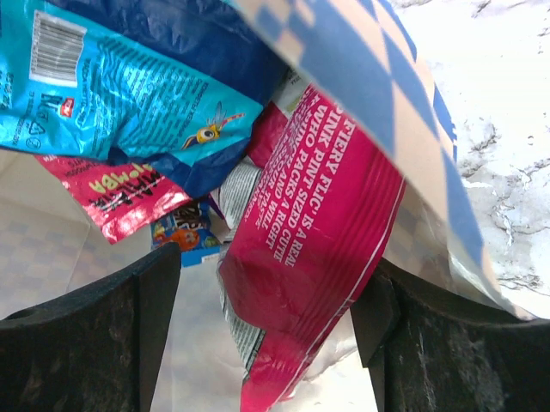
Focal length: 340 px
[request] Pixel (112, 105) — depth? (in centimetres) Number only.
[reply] 18
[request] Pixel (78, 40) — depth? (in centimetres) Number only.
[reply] 17
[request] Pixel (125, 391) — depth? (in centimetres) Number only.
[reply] 9
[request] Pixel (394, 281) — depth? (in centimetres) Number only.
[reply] 10
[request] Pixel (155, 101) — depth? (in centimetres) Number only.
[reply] 18
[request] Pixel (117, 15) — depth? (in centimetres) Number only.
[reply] 17
